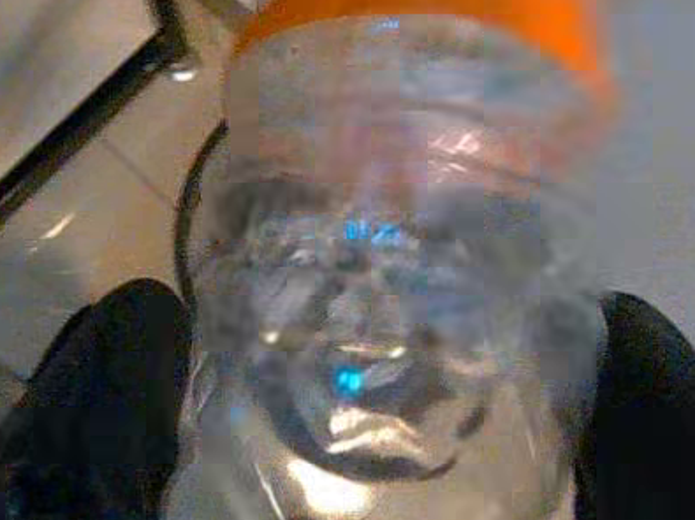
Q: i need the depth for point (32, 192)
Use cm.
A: It's 68.7 cm away.
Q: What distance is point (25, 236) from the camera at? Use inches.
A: Looks like 27.0 in.
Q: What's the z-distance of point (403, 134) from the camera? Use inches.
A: About 3.3 in.
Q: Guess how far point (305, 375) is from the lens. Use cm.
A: Roughly 7.9 cm from the viewpoint.
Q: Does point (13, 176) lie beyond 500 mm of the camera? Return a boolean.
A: True
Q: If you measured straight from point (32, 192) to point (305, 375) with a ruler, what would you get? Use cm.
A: approx 68.6 cm
